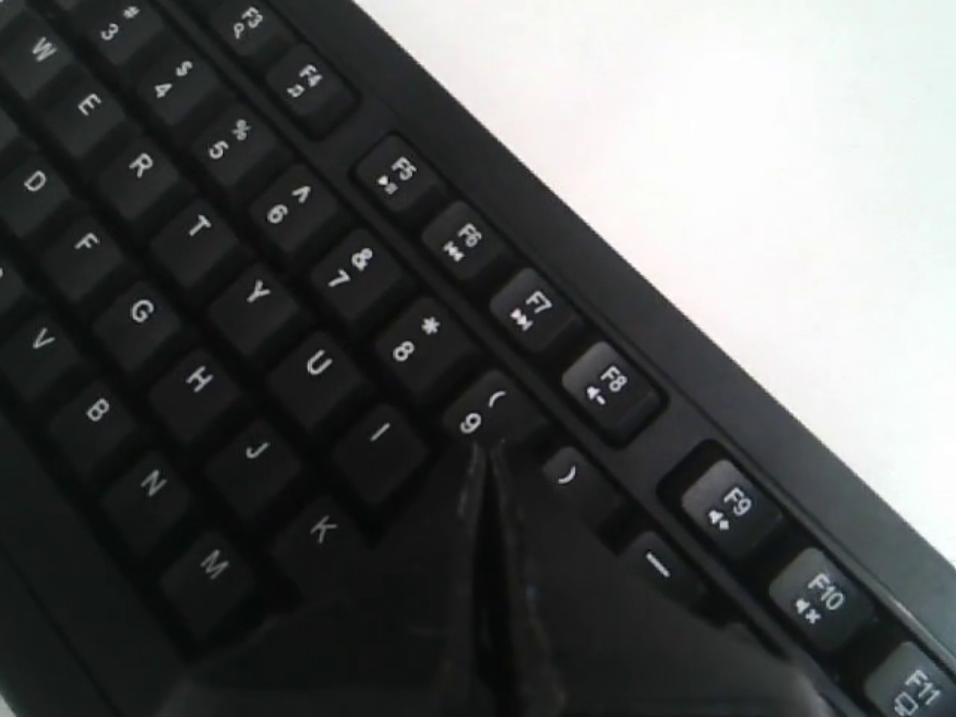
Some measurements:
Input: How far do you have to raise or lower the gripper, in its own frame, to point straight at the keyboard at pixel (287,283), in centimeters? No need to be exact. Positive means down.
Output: -3
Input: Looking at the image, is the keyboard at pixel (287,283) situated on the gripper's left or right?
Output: left
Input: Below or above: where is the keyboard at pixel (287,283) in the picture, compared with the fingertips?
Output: above
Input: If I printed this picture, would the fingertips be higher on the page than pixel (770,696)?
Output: yes
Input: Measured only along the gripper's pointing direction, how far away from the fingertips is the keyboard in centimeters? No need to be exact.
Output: 4
